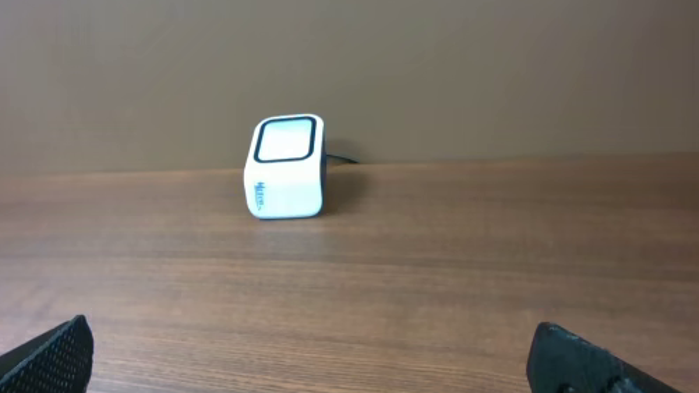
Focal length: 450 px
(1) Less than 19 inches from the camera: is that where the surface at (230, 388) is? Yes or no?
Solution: yes
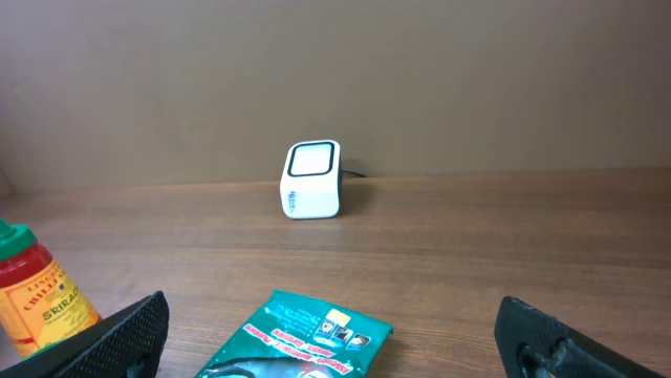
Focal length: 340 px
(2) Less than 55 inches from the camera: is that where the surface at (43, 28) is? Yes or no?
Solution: yes
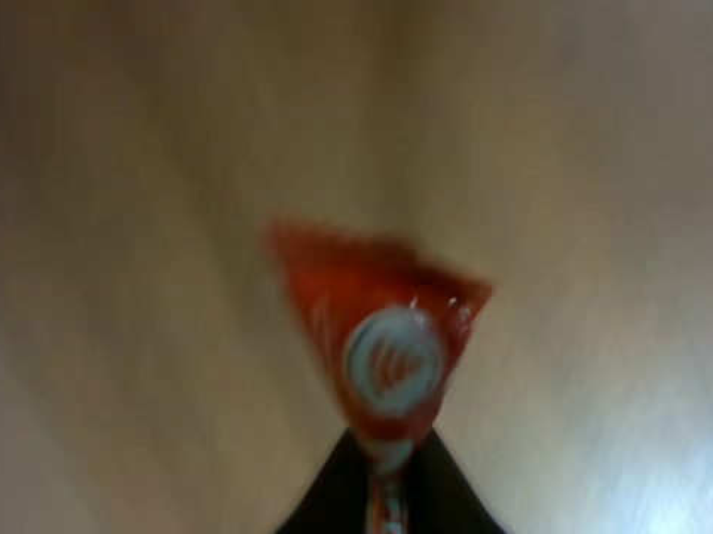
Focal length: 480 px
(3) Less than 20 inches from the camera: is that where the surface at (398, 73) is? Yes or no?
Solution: yes
